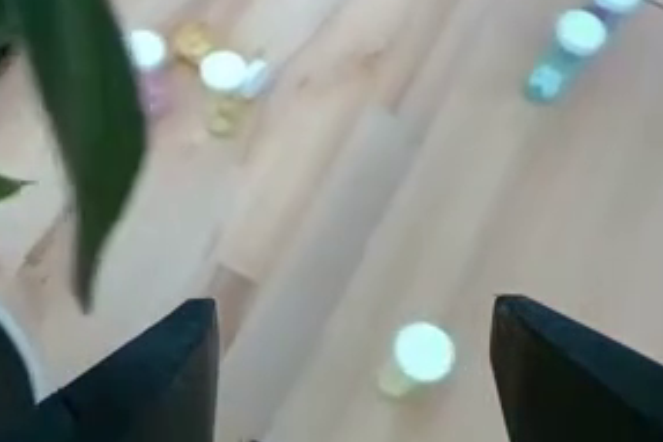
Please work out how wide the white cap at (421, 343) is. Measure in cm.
approximately 2.7 cm
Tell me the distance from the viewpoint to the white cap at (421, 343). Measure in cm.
approximately 33.3 cm
